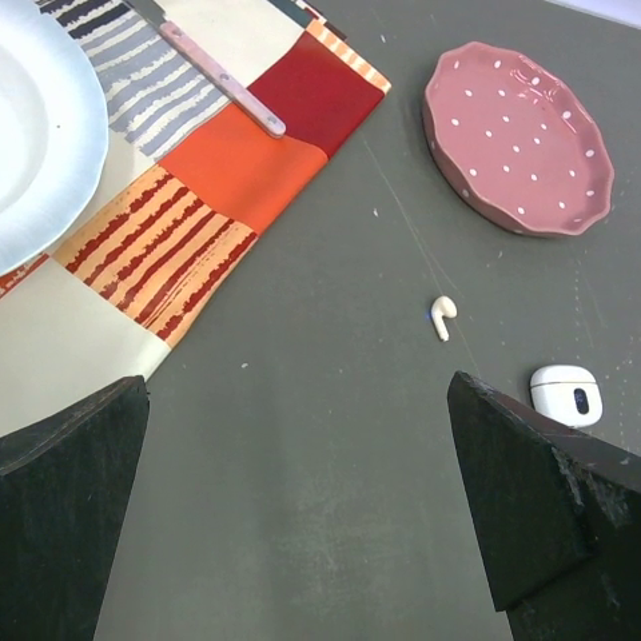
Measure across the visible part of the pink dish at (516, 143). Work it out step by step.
Physical size ≈ 19.3 cm
Opposite edges: (446, 52), (582, 232)
Size in pixels = √((582 − 446)² + (232 − 52)²) = 226 px
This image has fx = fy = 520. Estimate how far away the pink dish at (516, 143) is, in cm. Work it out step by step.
Depth = focal length × physical size ÷ size in pixels = 520 × 19.3 ÷ 226 = 44.4 cm
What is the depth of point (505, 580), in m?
0.108
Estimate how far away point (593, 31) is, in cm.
59.6
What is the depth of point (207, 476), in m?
0.286
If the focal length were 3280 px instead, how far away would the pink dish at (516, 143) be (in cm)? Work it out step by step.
Depth = focal length × physical size ÷ size in pixels = 3280 × 19.3 ÷ 226 = 280.1 cm
